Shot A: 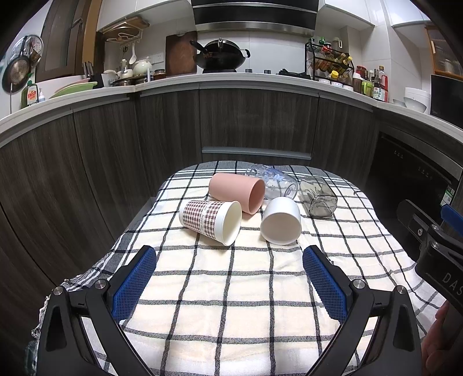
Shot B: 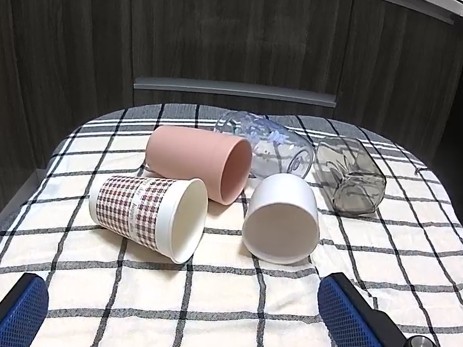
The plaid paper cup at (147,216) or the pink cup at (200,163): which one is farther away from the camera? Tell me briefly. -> That would be the pink cup.
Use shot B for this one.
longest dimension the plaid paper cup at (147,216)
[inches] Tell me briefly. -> Roughly 4.0 inches at its longest.
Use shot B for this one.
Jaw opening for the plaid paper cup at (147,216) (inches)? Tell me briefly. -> Somewhere near 2.2 inches.
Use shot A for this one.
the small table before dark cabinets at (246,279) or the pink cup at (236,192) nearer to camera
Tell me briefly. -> The small table before dark cabinets, it seems.
